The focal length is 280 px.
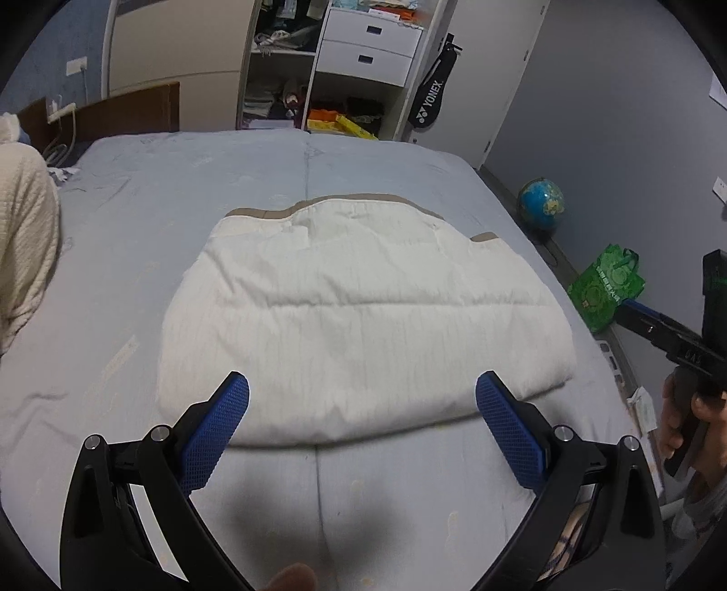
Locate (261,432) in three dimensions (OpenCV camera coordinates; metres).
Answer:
(-0.087, 0.115, 0.209)

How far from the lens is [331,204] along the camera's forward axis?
349mm

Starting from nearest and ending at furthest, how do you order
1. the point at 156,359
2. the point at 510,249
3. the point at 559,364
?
1. the point at 156,359
2. the point at 559,364
3. the point at 510,249

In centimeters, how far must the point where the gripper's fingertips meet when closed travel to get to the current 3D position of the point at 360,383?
11.3

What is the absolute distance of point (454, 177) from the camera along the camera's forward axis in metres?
0.84

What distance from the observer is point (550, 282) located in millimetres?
585

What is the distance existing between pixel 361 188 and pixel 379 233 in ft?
1.23

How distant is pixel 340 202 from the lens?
357mm

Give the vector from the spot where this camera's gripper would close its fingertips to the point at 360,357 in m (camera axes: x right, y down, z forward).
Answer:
(-0.002, 0.017, 0.112)

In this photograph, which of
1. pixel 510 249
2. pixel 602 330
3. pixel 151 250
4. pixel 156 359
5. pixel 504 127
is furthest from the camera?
pixel 504 127

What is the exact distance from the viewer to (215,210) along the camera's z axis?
0.48m

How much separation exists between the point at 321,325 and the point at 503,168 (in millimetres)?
2346

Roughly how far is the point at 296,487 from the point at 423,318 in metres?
0.21

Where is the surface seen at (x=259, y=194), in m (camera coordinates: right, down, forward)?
(-0.222, -0.220, 0.543)

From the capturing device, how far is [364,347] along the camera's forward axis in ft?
0.80

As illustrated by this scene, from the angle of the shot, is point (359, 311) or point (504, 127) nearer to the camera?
point (359, 311)

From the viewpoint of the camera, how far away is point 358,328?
0.25 meters

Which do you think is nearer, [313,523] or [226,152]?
[313,523]

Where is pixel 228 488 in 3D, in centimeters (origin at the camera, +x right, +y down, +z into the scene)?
(-13.5, 19.1, 20.7)

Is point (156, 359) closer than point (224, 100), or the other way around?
point (156, 359)

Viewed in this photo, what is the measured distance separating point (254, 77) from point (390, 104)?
0.88m

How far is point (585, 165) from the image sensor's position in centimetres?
119.5

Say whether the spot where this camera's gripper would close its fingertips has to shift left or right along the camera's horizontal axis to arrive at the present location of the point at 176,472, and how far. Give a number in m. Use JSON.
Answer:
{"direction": "left", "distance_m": 0.052}

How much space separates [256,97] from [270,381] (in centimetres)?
180.8

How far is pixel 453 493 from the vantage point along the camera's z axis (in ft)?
0.83

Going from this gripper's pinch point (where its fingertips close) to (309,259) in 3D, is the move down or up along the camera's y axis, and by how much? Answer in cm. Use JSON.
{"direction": "up", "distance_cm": 7.2}

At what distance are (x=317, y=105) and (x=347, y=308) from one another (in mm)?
1830
